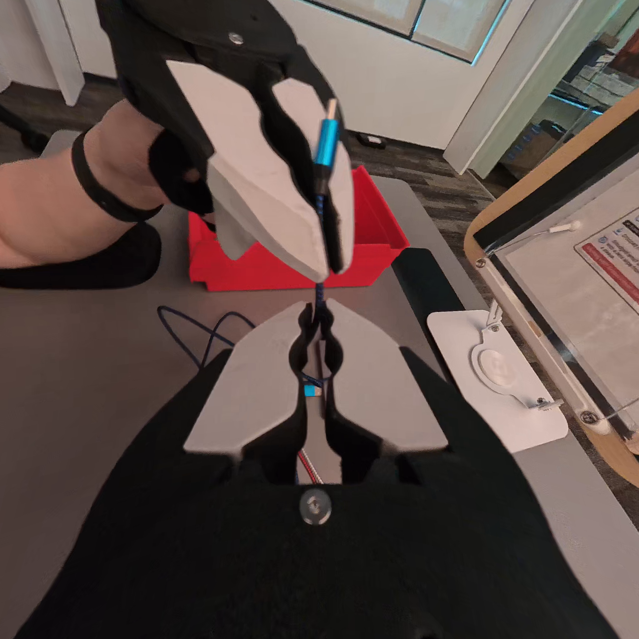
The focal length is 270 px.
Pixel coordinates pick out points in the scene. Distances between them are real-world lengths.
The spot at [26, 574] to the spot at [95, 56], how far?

295.4 cm.

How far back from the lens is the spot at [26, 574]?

19.9 cm.

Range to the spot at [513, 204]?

33.7 cm.

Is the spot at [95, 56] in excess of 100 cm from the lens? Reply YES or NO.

YES.

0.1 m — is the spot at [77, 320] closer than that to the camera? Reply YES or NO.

NO.

